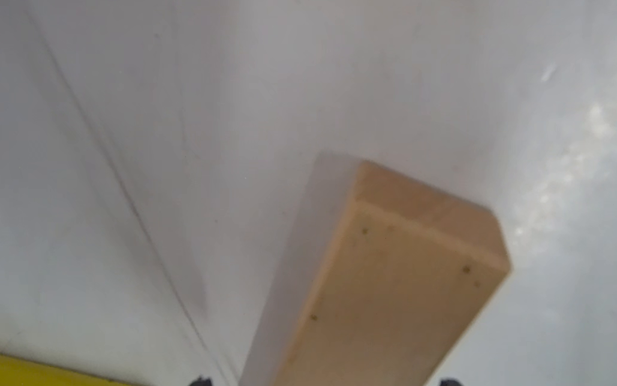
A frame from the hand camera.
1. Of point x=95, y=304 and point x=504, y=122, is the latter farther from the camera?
no
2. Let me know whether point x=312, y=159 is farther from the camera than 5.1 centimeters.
yes
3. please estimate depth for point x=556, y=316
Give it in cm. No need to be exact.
around 9 centimeters
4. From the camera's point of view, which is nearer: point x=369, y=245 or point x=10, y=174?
point x=369, y=245
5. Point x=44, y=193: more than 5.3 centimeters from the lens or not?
yes
